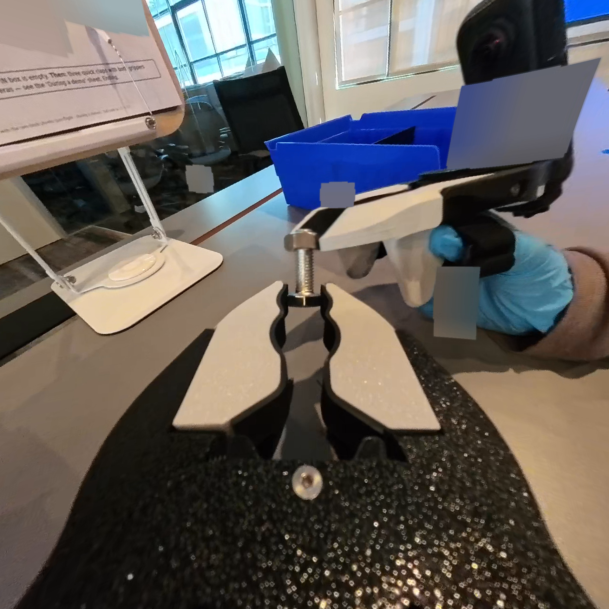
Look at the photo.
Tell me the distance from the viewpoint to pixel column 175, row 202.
119.4 inches.
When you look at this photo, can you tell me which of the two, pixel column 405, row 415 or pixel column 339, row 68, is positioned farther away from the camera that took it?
Pixel column 339, row 68.
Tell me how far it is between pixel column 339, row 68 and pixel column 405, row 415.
187.4 inches.
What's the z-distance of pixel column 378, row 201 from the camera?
4.7 inches.
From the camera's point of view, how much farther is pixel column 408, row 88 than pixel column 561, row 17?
120.5 inches.
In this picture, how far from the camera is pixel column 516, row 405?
6.2 inches.
